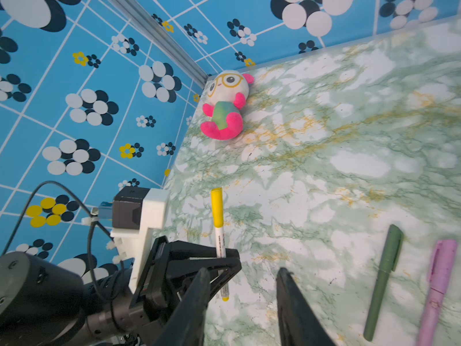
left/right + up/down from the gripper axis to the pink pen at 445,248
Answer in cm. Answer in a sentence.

In the gripper frame, pointing the fingers straight at the pink pen at 445,248 calls for a shift of 23.8 cm to the right and 9.0 cm down.

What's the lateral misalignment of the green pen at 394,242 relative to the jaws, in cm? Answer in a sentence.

The side offset from the fingertips to the green pen at 394,242 works out to 20.0 cm to the right.

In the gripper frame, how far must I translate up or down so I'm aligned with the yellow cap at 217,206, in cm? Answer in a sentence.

In the end effector's frame, the vertical correction needed to align with the yellow cap at 217,206 is 3.9 cm down.

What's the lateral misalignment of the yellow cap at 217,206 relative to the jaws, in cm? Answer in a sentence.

The side offset from the fingertips to the yellow cap at 217,206 works out to 2.4 cm to the left.

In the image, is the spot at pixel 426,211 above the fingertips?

Yes.

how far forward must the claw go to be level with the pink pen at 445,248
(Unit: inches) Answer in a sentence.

The approach depth from the fingertips to the pink pen at 445,248 is about 3.8 in.

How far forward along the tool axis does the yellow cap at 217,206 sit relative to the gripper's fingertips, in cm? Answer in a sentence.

Depth-wise, along the approach, the yellow cap at 217,206 lies in front of the fingers by 10.6 cm.

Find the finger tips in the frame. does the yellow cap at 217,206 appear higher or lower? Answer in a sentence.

The yellow cap at 217,206 is higher in the frame.

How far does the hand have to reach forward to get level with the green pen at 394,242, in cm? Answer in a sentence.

Looking down the gripper's axis, the fingertips are behind the green pen at 394,242 by 12.0 cm.

